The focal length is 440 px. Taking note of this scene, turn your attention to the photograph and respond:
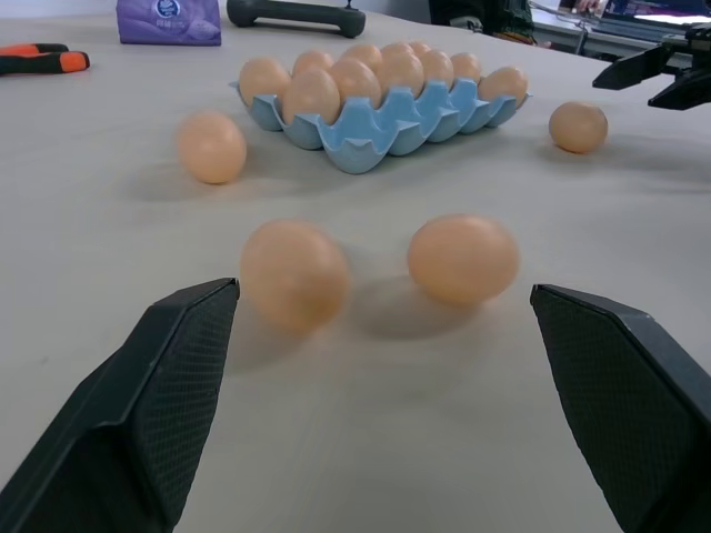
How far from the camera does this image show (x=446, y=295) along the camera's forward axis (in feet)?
0.581

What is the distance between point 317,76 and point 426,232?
164 millimetres

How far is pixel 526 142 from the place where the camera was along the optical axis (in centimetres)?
37.0

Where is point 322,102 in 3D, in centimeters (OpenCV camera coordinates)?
(-2.0, -10.8, 28.5)

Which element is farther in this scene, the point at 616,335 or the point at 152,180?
the point at 152,180

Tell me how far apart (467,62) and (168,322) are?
1.327 ft

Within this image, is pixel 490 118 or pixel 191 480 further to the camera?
pixel 490 118

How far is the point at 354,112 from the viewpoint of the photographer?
0.287m

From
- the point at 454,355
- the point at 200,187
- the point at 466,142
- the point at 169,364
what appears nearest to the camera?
the point at 169,364

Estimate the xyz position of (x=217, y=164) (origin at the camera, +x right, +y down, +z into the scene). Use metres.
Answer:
(-0.075, -0.057, 0.239)

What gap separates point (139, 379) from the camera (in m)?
0.061

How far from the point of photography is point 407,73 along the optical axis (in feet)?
1.127

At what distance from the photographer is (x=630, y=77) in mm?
397

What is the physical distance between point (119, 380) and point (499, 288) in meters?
0.143

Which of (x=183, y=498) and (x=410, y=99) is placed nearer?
(x=183, y=498)

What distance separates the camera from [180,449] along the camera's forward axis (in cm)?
6.9

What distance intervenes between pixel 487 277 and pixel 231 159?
0.153m

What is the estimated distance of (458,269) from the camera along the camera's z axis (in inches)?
6.63

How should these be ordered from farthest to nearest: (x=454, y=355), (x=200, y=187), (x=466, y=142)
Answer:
(x=466, y=142)
(x=200, y=187)
(x=454, y=355)

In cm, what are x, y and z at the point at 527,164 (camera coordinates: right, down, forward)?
(13.2, -7.8, 33.1)

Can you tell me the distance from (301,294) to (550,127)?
312mm

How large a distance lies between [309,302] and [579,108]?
12.16 inches

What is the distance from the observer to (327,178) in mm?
281
